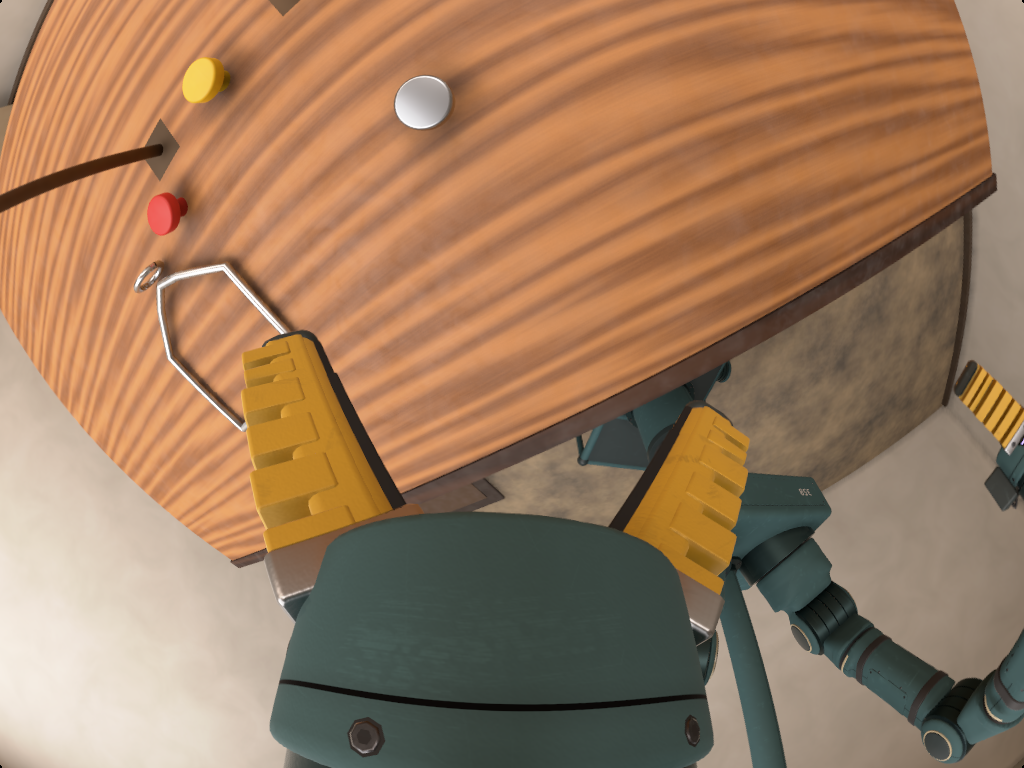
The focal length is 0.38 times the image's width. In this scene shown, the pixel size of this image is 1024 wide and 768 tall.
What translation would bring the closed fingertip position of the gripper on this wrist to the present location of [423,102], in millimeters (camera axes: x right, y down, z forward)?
(-83, -278, 177)

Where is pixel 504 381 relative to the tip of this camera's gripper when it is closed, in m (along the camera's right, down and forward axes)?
(-0.008, -0.010, 0.428)

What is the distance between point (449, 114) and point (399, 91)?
2.23 inches

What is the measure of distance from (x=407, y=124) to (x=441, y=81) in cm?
5.5

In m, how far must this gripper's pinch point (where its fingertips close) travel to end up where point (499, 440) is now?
0.503

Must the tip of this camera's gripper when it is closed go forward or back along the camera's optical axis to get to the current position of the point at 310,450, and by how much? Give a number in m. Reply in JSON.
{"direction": "back", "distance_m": 0.052}

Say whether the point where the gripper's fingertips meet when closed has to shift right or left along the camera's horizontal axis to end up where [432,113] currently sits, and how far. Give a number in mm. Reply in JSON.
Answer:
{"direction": "left", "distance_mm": 74}

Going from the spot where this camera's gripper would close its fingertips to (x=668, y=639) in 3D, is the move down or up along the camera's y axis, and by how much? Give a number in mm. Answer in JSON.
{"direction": "down", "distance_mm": 24}

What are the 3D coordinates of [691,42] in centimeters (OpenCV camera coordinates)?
(20.1, -38.3, 27.6)

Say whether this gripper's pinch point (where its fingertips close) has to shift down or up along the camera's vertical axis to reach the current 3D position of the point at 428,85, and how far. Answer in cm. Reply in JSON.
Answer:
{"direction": "up", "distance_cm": 29.3}

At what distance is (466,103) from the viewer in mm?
335

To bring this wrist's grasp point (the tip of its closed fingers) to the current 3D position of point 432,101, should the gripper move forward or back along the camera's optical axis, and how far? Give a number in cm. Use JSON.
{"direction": "forward", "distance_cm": 17.7}

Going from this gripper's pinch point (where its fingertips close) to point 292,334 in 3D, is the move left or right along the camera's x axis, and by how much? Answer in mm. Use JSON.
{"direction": "left", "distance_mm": 60}

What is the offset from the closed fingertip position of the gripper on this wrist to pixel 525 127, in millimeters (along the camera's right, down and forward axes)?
(17, -284, 234)

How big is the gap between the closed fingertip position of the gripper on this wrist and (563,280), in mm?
371

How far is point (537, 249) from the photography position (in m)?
0.436

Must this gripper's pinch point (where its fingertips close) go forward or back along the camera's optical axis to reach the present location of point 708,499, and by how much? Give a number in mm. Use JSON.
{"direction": "back", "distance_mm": 41}

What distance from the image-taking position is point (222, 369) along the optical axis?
1.754ft

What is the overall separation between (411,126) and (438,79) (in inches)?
2.17

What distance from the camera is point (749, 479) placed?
0.549m
